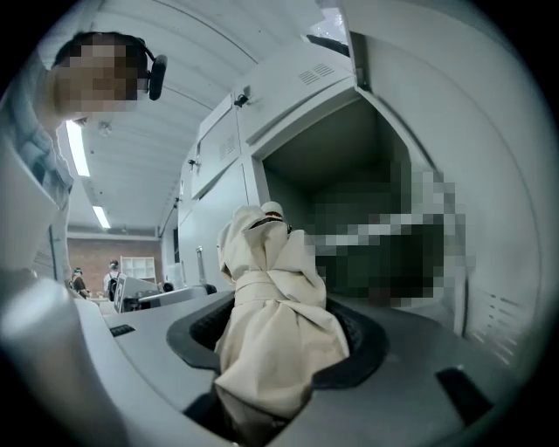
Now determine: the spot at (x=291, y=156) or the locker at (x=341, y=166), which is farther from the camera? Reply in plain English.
That would be the locker at (x=341, y=166).
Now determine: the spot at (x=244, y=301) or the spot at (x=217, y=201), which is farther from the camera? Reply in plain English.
That would be the spot at (x=217, y=201).
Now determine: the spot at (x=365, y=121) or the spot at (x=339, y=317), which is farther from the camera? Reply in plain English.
That would be the spot at (x=365, y=121).
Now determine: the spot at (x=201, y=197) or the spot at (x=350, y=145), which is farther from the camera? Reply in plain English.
That would be the spot at (x=201, y=197).
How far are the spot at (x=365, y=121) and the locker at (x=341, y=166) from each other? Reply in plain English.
Roughly 179 millimetres.
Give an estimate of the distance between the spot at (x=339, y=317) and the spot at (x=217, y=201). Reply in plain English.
346 millimetres or so.
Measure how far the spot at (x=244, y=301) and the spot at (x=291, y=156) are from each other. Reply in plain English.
Estimated: 305 millimetres.
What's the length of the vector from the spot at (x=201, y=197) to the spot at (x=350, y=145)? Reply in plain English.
It's about 473 millimetres.
